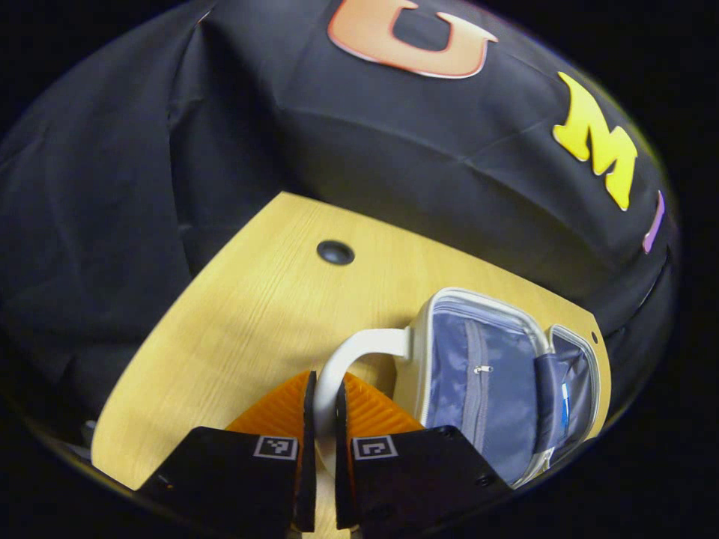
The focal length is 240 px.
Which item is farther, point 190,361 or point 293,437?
point 190,361

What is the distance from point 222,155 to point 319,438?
48.3 centimetres

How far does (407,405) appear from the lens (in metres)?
0.138

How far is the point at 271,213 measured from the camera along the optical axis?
1.106 feet

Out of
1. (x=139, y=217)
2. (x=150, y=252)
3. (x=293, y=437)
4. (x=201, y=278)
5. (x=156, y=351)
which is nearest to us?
(x=293, y=437)

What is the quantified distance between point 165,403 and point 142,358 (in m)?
0.048

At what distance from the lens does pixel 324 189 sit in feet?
1.318

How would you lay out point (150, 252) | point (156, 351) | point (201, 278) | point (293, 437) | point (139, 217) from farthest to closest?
1. point (150, 252)
2. point (139, 217)
3. point (201, 278)
4. point (156, 351)
5. point (293, 437)

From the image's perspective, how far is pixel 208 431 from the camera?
0.178ft

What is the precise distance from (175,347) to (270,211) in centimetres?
26.4

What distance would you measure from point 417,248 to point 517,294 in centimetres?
25.8

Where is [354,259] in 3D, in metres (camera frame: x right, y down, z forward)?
(-0.006, -0.015, 0.320)

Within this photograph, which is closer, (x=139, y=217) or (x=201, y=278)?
(x=201, y=278)

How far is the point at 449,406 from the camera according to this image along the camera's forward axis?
15.3 cm

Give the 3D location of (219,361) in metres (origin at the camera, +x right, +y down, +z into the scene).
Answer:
(-0.108, 0.084, 0.152)

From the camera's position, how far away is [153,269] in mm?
366

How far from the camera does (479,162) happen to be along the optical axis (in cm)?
33.5

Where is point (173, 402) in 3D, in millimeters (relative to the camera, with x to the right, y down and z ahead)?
(-131, 112, 108)

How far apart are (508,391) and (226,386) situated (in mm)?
258

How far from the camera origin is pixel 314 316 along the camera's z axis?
226 mm

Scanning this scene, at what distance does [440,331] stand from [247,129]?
44.8 cm

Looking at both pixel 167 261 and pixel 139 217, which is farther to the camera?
pixel 167 261

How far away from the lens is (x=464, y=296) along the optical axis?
0.751 ft
